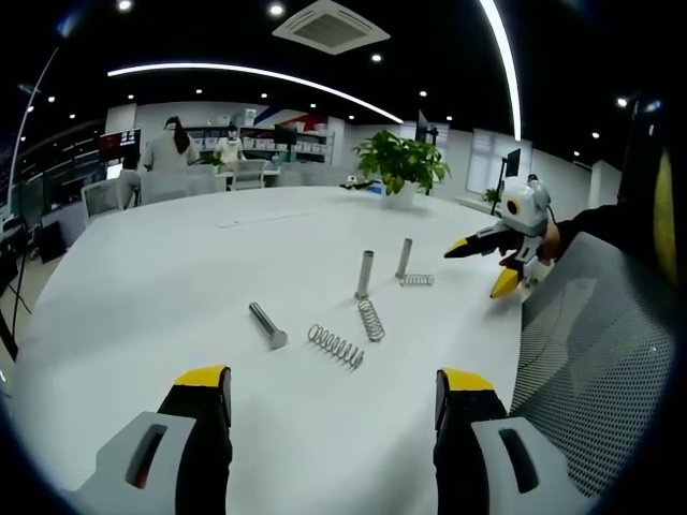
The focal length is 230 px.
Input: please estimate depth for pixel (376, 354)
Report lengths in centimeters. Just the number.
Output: 19
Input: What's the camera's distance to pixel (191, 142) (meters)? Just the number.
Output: 1.75
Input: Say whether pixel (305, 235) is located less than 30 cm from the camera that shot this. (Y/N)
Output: N
